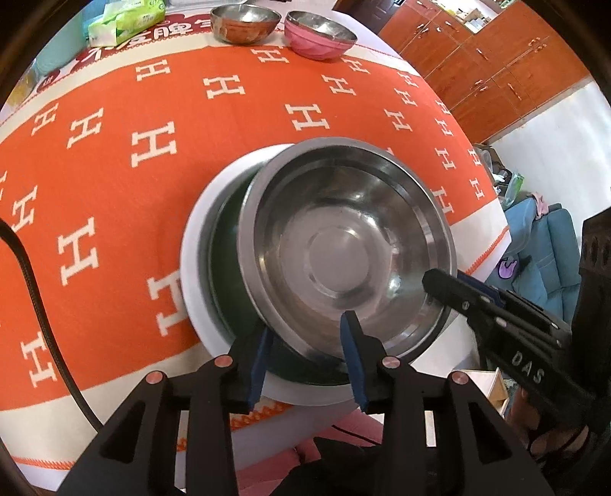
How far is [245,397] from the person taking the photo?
0.221 feet

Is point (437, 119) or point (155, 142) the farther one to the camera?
point (437, 119)

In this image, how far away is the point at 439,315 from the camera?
13.6cm

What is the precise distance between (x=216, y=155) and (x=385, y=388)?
213 millimetres

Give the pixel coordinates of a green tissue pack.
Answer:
[126,19]

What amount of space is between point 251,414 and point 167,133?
25.9cm

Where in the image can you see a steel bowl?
[244,23]

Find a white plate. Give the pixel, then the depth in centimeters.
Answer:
[192,267], 13.9 centimeters

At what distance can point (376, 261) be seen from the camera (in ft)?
0.587

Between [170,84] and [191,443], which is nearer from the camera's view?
[191,443]

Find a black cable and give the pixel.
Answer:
[34, 289]

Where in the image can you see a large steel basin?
(343, 251)

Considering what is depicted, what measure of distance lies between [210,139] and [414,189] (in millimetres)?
185

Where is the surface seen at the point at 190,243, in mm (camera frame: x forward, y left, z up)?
(142, 75, 10)

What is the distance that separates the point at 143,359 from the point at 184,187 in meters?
0.140

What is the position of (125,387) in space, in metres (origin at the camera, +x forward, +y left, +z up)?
(0.119, 0.135, -0.098)

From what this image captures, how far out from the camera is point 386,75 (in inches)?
13.91

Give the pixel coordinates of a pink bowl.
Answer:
(319,36)

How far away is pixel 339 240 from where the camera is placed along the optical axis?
0.175 m

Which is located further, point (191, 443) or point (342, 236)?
point (342, 236)

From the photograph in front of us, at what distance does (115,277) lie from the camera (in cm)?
13.6

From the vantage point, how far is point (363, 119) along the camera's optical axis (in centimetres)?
27.5

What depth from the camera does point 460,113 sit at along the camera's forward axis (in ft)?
3.996
